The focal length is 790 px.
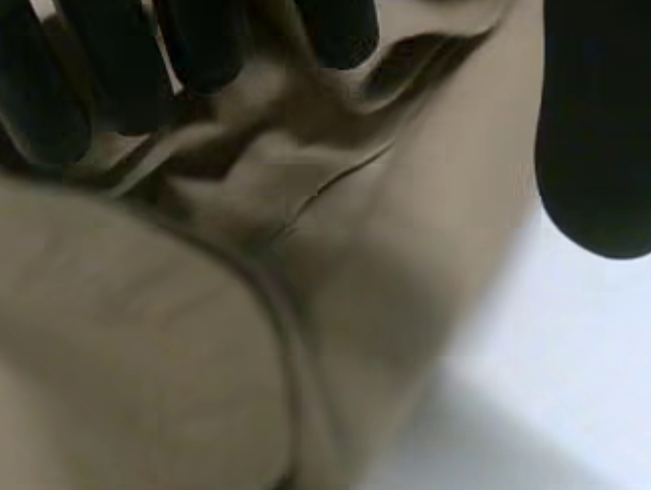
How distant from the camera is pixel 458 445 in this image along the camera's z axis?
0.30 meters

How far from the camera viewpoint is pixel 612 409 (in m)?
0.31

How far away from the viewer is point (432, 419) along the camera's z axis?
308mm

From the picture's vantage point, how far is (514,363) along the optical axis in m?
0.32

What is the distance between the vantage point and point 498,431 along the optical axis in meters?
0.30

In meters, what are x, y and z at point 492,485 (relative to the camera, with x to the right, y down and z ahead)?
(0.060, 0.087, 0.292)

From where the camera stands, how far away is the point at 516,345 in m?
0.33

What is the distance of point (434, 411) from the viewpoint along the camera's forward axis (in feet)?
1.01

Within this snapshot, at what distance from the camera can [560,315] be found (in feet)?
1.09

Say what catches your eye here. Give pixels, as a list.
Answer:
- creased cloth (108,379)
